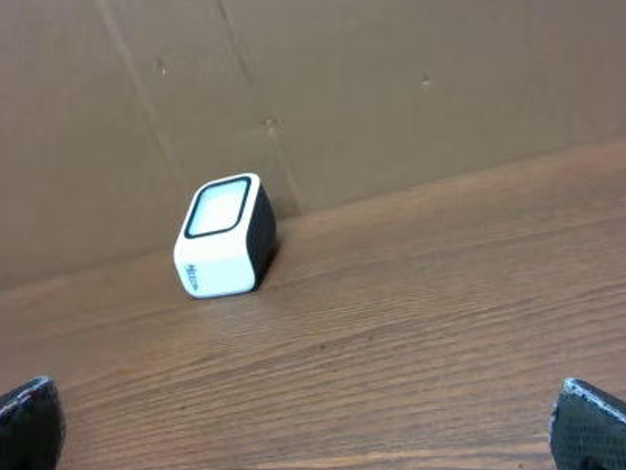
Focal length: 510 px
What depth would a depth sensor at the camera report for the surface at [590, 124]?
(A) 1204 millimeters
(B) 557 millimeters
B
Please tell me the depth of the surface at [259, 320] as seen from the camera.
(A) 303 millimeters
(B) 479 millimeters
B
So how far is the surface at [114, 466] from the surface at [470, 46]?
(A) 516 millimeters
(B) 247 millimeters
A
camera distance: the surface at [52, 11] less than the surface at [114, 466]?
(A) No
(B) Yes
A
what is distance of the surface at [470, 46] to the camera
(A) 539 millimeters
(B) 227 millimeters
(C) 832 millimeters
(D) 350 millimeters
A
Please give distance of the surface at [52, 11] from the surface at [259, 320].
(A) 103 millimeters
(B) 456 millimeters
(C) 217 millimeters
B
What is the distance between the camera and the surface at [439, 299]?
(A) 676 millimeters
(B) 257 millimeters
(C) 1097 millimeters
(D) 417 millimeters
D
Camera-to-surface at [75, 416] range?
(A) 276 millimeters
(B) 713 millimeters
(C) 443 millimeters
C
